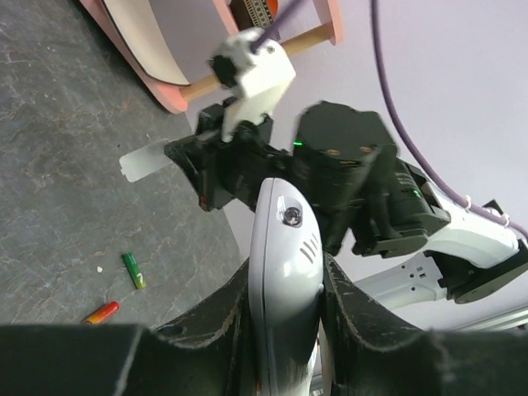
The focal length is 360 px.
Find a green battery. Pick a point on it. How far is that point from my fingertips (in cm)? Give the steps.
Where the fingertips would meet: at (289, 262), depth ~ 14.9 cm
Green battery: at (131, 264), depth ~ 40.2 cm
Forward = object depth - fingertip depth = 40.2 - 14.9 = 25.3 cm
Right of the fingertips ~ -18.2 cm
Down from the fingertips ~ 3.6 cm
Straight-line distance = sqrt(forward**2 + right**2 + down**2) = sqrt(25.3**2 + (-18.2)**2 + 3.6**2) = 31.4 cm
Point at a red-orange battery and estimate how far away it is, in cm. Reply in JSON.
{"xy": [109, 308], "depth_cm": 33.8}
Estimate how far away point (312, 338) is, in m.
0.101
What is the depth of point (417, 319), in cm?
86.2
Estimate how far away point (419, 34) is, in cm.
77.5
